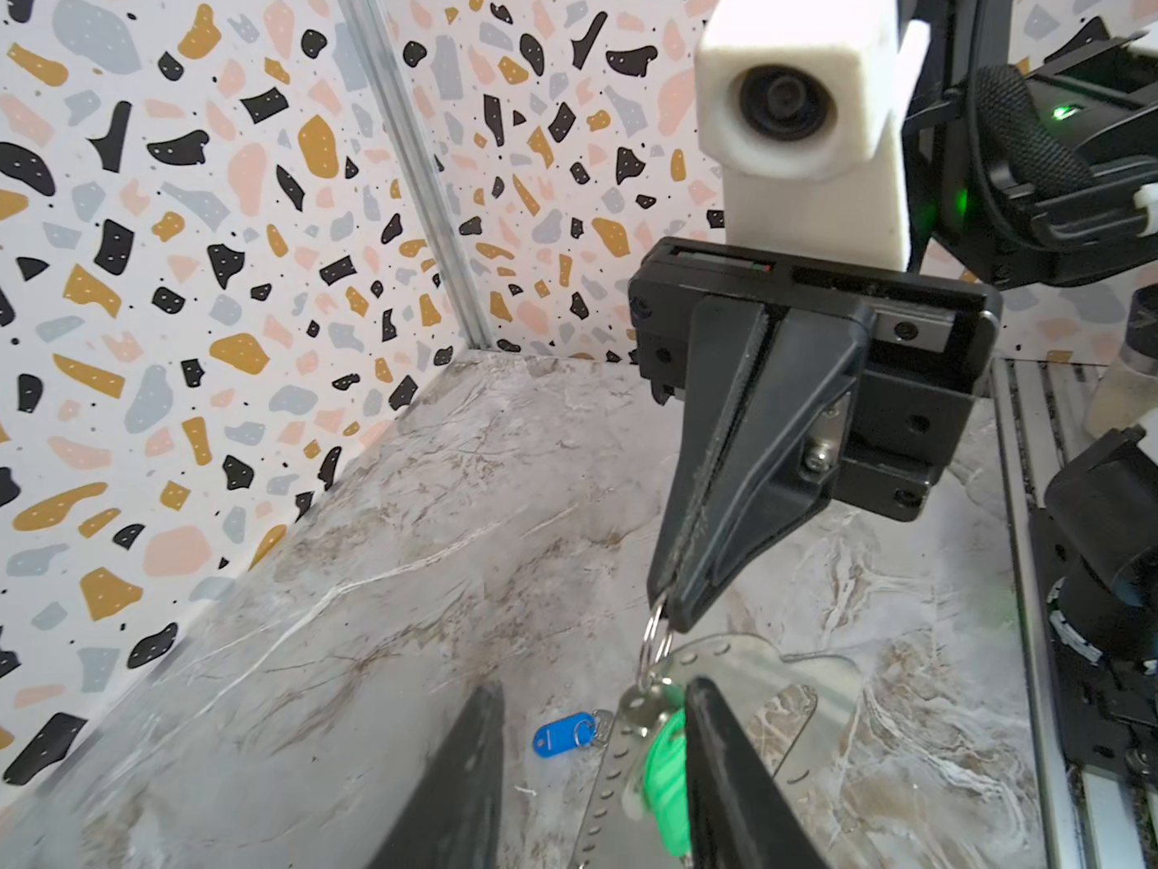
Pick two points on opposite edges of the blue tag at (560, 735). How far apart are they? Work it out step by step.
Physical size ≈ 4.9 cm
Edge pixels: (533, 744), (595, 725)
Apparent size = √((595 - 533)² + (744 - 725)²) = 65 px
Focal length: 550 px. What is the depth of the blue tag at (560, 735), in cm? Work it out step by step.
Distance from the camera = focal length × physical size / apparent size = 550 × 4.9 / 65 = 41.5 cm
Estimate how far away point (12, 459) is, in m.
0.46
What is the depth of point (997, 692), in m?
0.38
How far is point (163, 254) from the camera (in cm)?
54.7
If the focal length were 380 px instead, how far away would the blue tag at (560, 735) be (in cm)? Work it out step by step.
Distance from the camera = focal length × physical size / apparent size = 380 × 4.9 / 65 = 28.6 cm
